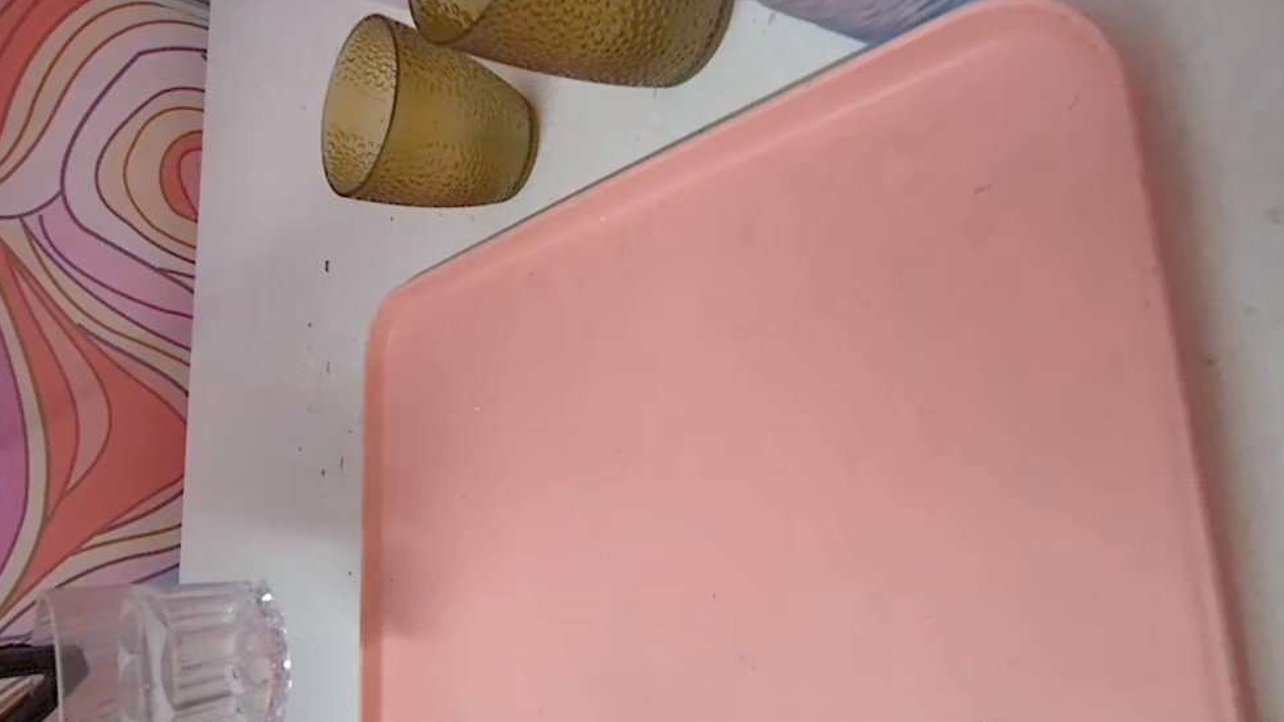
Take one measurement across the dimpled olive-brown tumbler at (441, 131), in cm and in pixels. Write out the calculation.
Physical size ≈ 9.7 cm
Edges: (325, 94), (532, 160)
Size in the image = √((532 - 325)² + (160 - 94)²) = 217 px
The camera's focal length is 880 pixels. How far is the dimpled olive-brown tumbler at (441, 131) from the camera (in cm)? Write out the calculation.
Depth = focal length × physical size / size in the image = 880 × 9.7 / 217 = 39.3 cm
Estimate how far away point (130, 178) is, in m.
0.87
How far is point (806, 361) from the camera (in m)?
0.28
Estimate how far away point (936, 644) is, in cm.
23.4
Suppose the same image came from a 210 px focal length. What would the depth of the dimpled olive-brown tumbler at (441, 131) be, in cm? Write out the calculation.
Depth = focal length × physical size / size in the image = 210 × 9.7 / 217 = 9.4 cm
